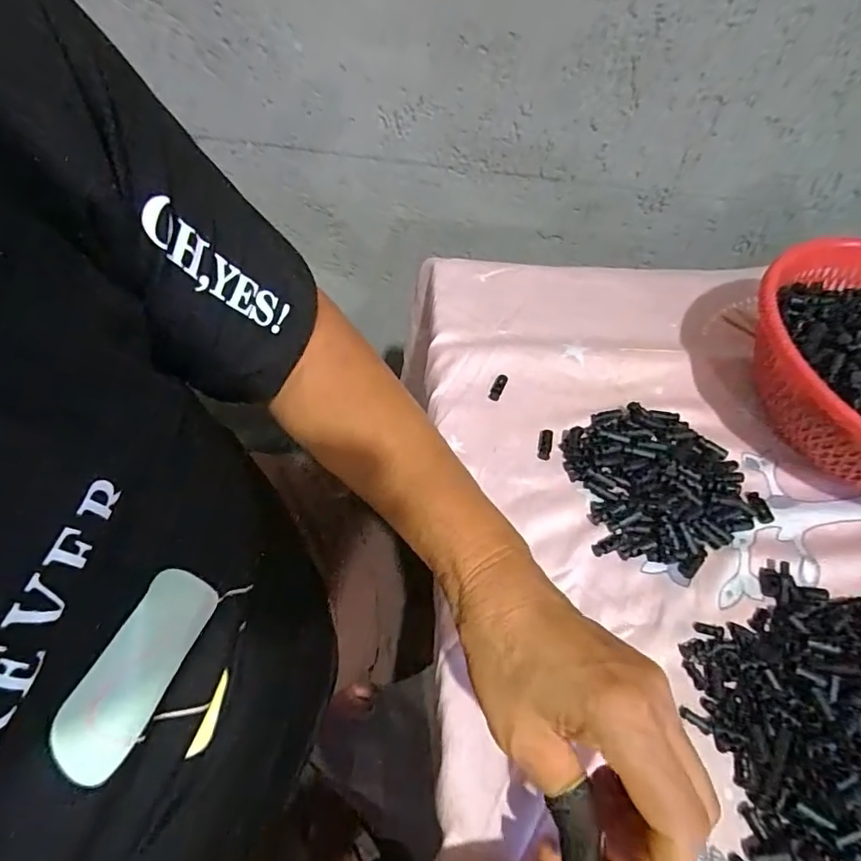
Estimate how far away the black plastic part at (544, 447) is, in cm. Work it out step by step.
Edge pixels: (547, 429), (543, 460)
Real size ≈ 2.5 cm
Size in the image = √((547 − 543)² + (460 − 429)²) = 31 px
Focal length ≈ 520 px
Depth = focal length × real size / size in the image = 520 × 2.5 / 31 = 41.9 cm
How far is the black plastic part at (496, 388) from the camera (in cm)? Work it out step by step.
Edge pixels: (504, 374), (491, 400)
Real size ≈ 2.5 cm
Size in the image = √((504 − 491)² + (400 − 374)²) = 29 px
Depth = focal length × real size / size in the image = 520 × 2.5 / 29 = 44.8 cm
